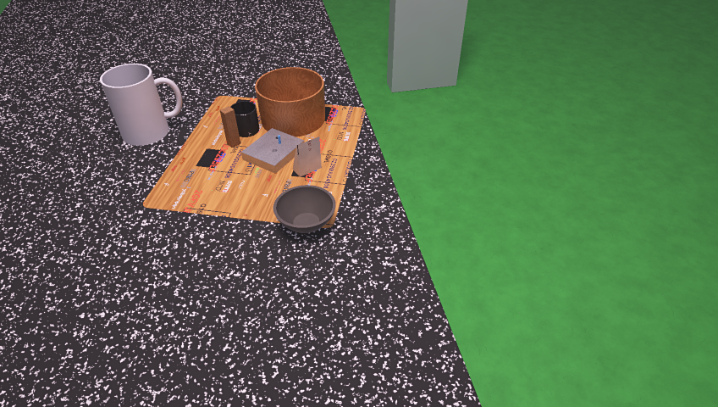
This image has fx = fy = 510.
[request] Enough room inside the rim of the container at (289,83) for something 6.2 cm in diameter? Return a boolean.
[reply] true
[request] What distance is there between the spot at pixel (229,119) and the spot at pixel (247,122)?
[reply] 4.6 cm
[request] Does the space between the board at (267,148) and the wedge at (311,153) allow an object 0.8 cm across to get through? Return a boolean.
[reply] true
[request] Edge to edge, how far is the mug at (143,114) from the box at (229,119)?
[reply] 10.2 cm
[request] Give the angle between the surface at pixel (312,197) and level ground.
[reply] 57 degrees
